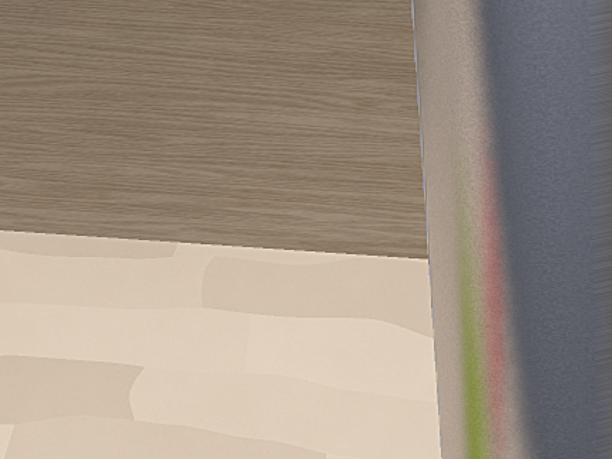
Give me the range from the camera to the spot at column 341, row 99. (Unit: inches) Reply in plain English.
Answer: It's 90.2 in away.
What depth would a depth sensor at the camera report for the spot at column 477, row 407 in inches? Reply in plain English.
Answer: That's 18.7 in.
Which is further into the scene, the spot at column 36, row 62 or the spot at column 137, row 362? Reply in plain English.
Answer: The spot at column 36, row 62 is further away.
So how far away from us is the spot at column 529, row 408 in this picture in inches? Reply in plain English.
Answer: 18.3 in or so.
